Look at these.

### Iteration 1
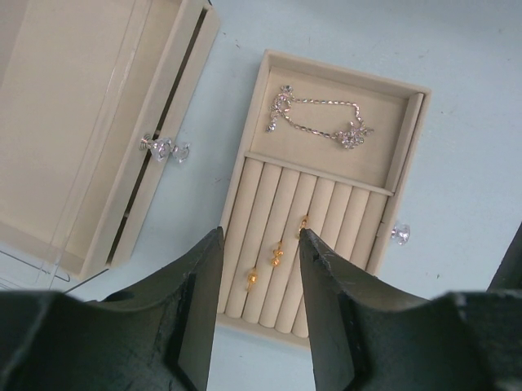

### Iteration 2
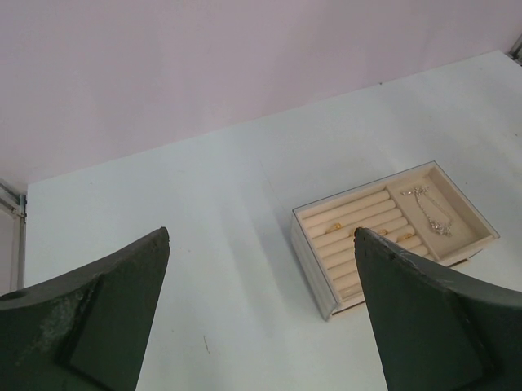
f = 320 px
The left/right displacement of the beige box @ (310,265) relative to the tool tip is 6.6 centimeters to the right.
